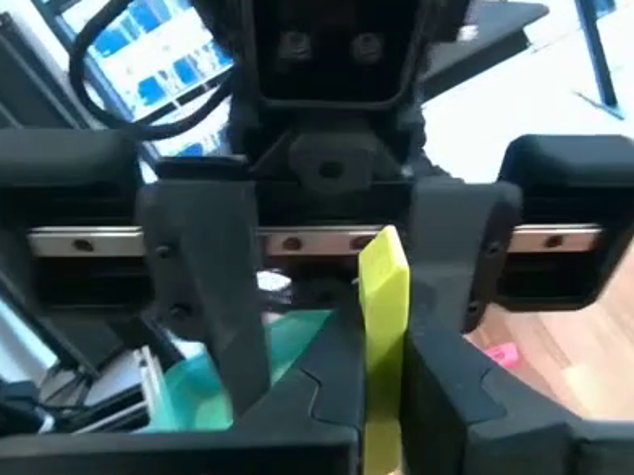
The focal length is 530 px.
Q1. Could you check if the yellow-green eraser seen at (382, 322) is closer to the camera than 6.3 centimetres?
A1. No

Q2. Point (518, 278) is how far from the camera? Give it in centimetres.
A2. 17.5 centimetres

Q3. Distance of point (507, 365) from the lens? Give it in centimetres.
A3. 48.7 centimetres

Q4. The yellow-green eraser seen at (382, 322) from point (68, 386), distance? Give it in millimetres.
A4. 3242 millimetres

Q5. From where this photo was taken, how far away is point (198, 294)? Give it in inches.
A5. 5.6 inches

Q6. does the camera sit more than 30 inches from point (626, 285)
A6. No

